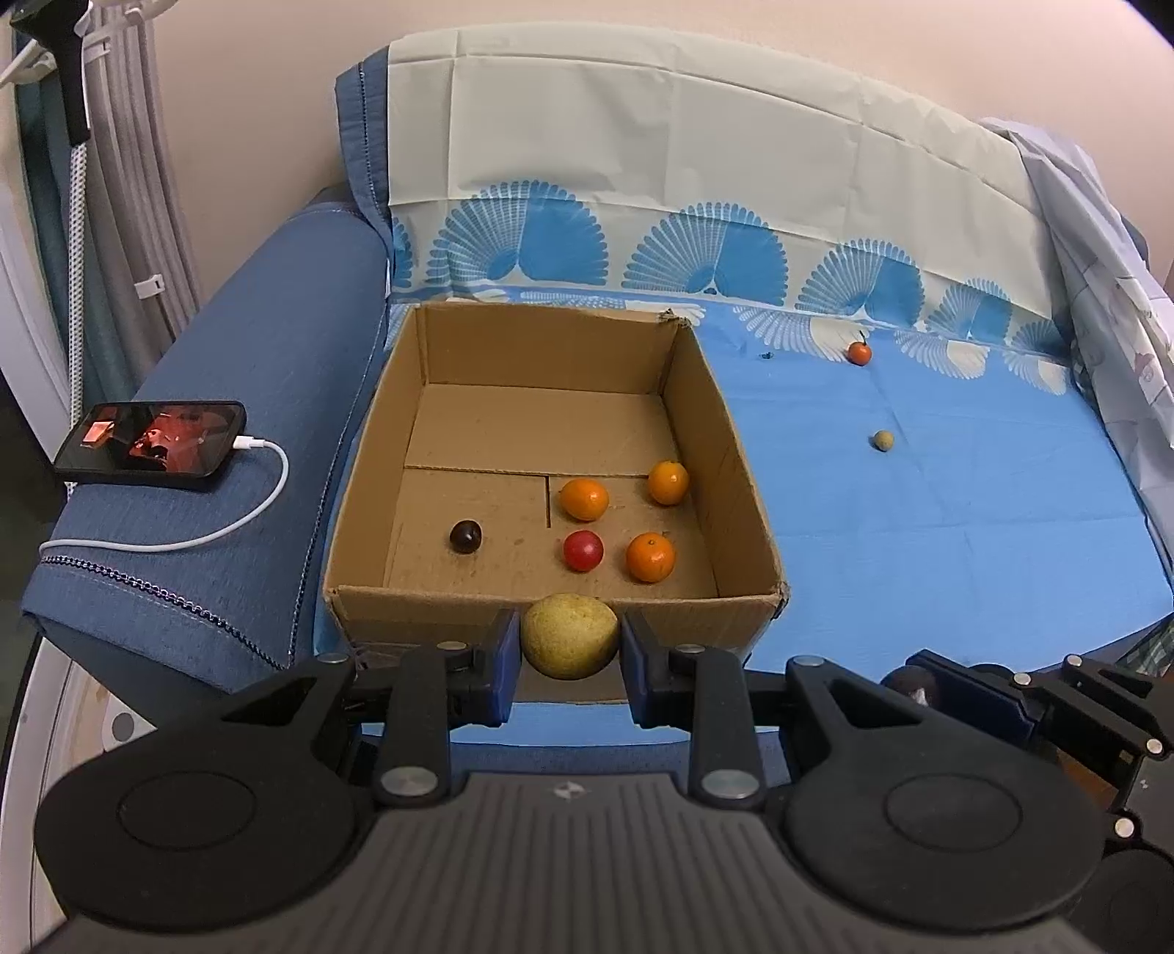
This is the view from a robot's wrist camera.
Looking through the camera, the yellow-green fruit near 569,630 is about 0.132 meters away.
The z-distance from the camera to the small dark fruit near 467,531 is 0.425 meters.
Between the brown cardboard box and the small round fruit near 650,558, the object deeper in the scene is the brown cardboard box.
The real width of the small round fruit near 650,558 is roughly 0.038 meters.
